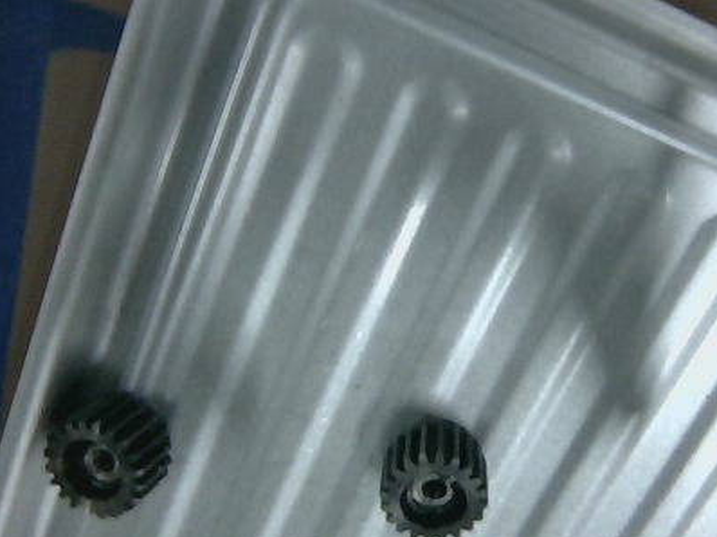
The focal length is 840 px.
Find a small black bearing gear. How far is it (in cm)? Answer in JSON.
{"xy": [435, 489], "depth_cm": 16.6}
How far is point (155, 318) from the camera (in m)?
0.161
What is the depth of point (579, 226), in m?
0.155
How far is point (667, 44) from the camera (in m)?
0.142
